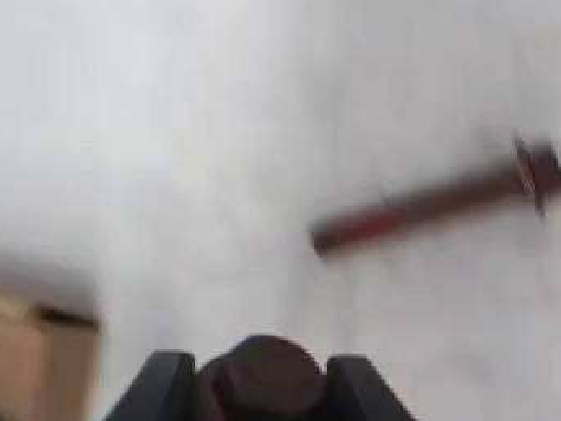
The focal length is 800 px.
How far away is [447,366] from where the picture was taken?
24.6 centimetres

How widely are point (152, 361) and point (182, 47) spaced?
18.5cm

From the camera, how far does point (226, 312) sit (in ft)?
0.87

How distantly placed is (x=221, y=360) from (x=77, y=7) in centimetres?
20.7

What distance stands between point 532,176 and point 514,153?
0.056ft

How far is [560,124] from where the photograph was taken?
0.796 ft

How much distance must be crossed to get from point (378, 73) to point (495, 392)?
104 millimetres

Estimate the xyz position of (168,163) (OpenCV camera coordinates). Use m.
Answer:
(-0.039, -0.016, 0.275)

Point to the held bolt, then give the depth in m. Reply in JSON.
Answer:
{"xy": [257, 403], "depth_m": 0.109}

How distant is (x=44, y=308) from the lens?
0.24 metres

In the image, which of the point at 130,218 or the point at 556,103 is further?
the point at 130,218

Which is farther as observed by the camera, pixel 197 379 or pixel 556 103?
pixel 556 103

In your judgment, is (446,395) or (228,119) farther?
(228,119)

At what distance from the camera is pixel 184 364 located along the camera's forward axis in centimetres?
11.2

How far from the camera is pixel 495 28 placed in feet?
0.82

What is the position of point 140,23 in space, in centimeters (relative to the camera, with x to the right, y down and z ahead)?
(-4.9, -6.6, 28.0)

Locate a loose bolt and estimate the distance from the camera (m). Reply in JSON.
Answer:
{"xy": [444, 199], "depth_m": 0.240}

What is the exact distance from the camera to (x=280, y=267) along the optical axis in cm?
26.2

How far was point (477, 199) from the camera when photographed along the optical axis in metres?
0.24
